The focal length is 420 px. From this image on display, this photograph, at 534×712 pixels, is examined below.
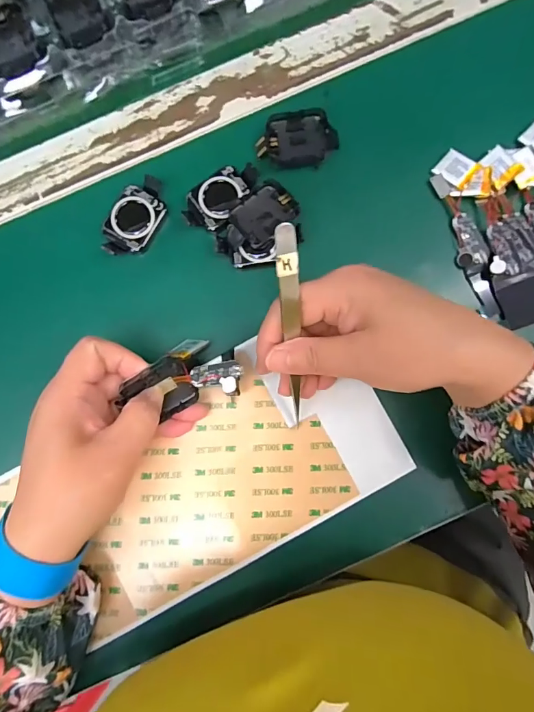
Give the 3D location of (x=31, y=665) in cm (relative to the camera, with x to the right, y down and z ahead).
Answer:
(-11.5, 15.1, 20.4)

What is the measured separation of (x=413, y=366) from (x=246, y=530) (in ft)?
0.494

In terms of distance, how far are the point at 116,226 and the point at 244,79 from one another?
0.137m

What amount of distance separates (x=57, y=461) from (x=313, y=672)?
15.0cm

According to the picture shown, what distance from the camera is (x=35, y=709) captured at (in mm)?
224

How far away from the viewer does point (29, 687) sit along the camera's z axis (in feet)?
0.701

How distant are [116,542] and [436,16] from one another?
1.369ft

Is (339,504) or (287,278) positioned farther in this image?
(339,504)

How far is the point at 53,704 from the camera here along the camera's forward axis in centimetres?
23.2

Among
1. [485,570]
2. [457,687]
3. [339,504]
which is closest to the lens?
[457,687]

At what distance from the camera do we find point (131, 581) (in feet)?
0.873

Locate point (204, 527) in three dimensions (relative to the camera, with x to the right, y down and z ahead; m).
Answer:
(-0.040, 0.110, 0.269)

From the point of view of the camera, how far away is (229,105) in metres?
0.290

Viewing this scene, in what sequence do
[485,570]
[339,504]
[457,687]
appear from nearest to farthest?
[457,687]
[339,504]
[485,570]

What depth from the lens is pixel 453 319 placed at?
0.203m

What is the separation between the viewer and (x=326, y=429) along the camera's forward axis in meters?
0.273

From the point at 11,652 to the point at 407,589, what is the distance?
19.6 centimetres

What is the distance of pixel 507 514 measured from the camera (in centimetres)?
24.4

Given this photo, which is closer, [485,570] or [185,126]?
[185,126]

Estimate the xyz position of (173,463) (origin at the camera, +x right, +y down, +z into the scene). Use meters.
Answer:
(-0.061, 0.070, 0.273)

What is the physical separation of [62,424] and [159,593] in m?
0.133

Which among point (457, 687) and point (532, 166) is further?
point (532, 166)

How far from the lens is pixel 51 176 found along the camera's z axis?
0.286 m
